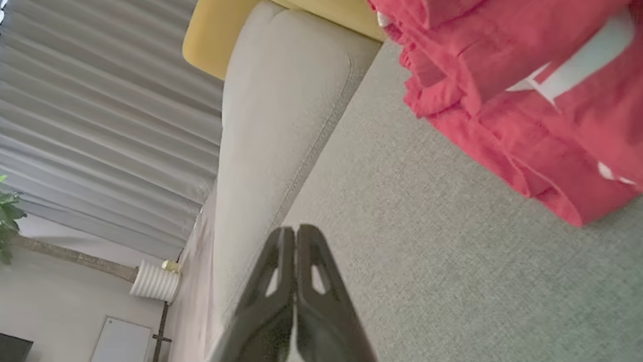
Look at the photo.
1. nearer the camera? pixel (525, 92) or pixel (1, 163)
Pixel (525, 92)
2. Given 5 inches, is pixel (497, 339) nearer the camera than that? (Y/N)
N
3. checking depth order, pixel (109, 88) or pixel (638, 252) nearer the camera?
Pixel (638, 252)
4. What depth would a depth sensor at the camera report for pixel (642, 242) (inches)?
5.8 inches
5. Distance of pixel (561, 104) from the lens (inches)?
6.4 inches
